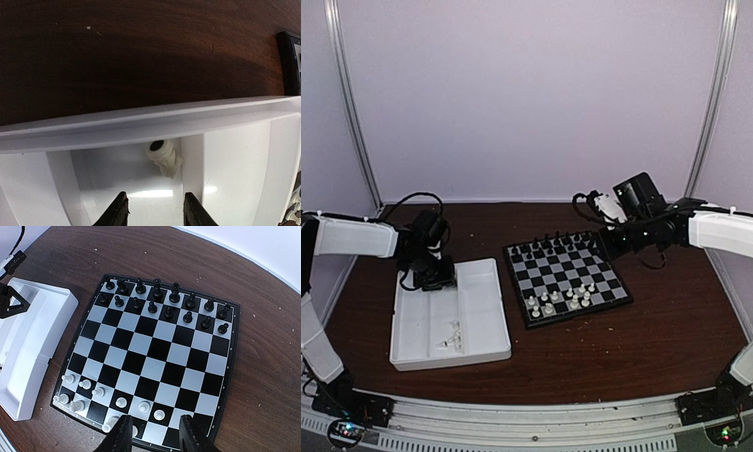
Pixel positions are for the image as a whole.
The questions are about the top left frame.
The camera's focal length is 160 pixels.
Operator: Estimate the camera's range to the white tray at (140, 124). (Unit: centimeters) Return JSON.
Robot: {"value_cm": 6.8}
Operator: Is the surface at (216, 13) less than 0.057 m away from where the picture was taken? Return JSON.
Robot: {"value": false}
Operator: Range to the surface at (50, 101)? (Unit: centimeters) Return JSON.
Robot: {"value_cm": 9.1}
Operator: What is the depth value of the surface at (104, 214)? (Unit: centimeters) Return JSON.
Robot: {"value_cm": 6.5}
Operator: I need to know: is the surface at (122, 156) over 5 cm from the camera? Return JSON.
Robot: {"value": true}
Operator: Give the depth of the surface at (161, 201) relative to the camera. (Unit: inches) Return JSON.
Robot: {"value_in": 4.4}
